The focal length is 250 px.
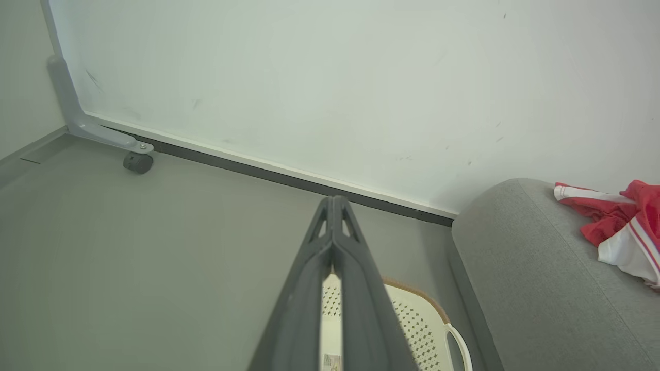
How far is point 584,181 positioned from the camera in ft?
2.468

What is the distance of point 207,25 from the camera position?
0.538 metres

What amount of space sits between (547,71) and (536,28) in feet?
0.358

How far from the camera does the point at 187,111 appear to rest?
671 millimetres

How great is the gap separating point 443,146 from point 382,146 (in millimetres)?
170

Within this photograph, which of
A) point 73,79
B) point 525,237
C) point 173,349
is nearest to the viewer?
point 173,349

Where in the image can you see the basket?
[413, 324]

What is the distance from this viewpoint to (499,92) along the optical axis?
0.601 m

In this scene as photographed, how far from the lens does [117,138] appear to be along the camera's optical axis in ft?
2.103

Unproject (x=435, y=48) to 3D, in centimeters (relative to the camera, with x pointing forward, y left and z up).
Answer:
(54.8, -23.1, 33.1)

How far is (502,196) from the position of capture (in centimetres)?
59.8

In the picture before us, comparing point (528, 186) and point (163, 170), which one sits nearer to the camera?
point (528, 186)

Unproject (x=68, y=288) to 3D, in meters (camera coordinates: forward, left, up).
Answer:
(0.443, 0.497, -0.174)

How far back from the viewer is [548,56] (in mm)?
542

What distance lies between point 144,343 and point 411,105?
753 mm

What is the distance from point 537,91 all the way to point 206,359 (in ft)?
3.024

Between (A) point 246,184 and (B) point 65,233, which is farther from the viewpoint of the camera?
(A) point 246,184

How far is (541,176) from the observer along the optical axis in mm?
754
